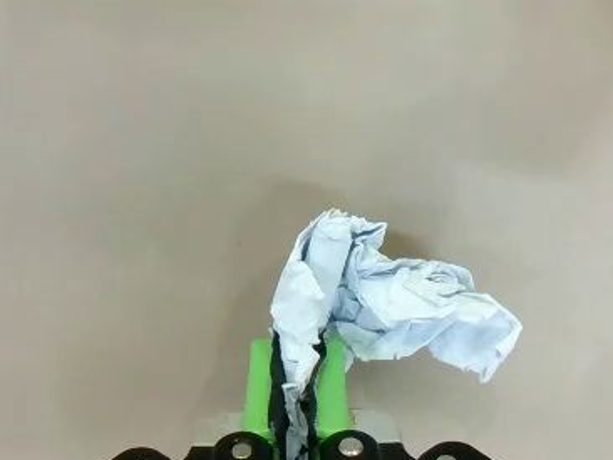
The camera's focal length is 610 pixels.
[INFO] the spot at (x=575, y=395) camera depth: 0.183m
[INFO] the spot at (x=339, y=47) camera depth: 0.161m
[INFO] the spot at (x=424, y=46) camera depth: 0.162m
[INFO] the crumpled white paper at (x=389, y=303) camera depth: 0.140m
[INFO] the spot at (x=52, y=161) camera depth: 0.163m
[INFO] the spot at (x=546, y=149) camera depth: 0.169m
